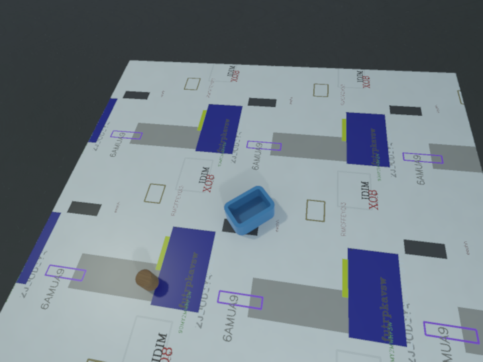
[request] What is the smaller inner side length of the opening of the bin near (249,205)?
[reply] Roughly 38 millimeters
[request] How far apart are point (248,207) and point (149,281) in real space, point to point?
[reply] Roughly 193 millimeters
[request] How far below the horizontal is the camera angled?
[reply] Roughly 58 deg
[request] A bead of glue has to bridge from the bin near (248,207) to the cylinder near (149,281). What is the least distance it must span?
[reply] Roughly 141 millimeters
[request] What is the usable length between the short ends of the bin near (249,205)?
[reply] Roughly 62 millimeters
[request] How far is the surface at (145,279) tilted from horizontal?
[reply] Roughly 1 deg
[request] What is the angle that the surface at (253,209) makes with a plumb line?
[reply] Roughly 90 deg
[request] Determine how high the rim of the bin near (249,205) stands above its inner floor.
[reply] Roughly 27 millimeters
